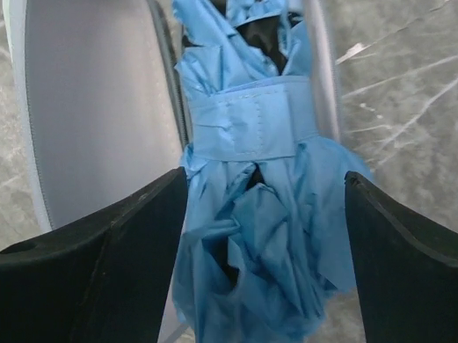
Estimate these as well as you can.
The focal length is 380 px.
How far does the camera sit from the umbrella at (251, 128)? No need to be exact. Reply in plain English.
It's about 16 centimetres away.
